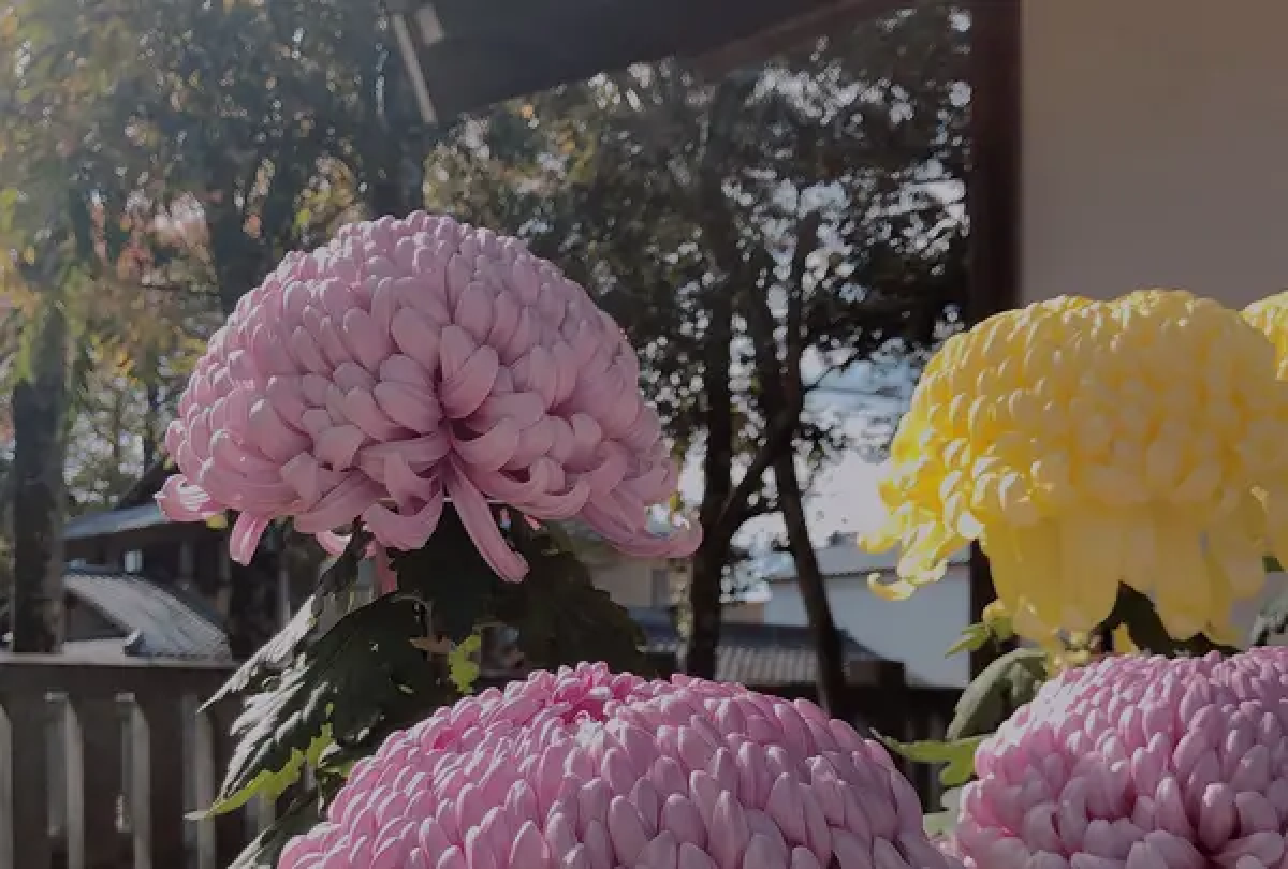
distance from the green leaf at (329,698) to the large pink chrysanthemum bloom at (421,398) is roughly 11.5 centimeters
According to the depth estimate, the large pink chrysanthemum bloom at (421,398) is 82.0 centimeters from the camera.
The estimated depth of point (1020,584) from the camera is 82.4 centimeters.
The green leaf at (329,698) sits 82.1 centimeters from the camera.
